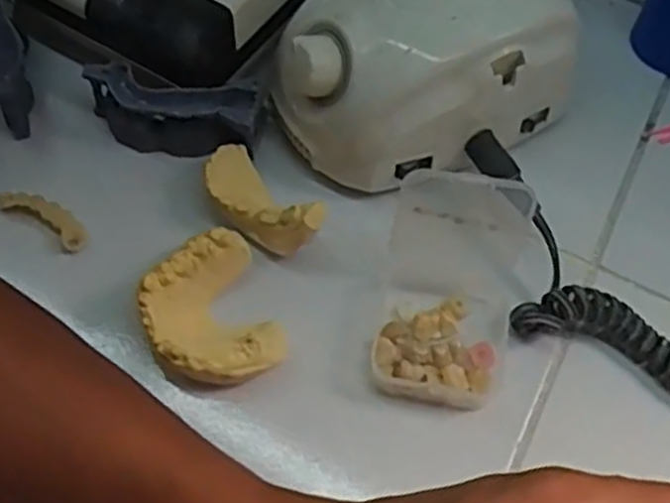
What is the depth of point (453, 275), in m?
0.294
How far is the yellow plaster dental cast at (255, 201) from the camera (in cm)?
35.9
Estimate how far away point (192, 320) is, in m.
0.313
